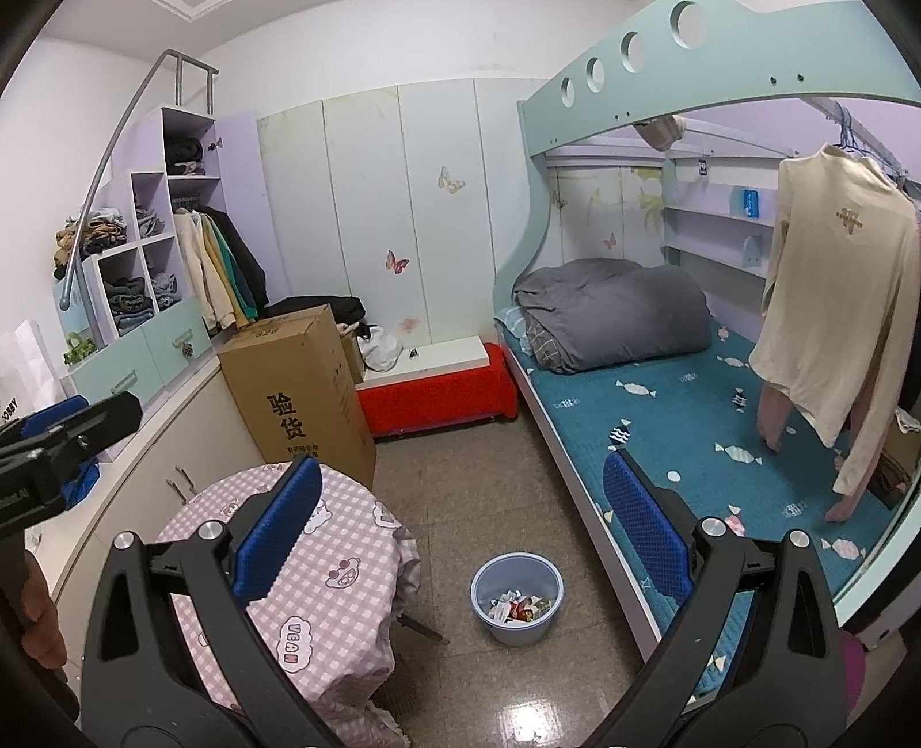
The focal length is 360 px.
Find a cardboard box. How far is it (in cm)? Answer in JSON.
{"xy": [353, 354], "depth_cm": 168.8}
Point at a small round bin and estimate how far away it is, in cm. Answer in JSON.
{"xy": [525, 572], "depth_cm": 90.9}
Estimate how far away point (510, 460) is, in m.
1.641
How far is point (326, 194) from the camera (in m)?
1.635
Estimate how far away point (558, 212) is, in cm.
180.9
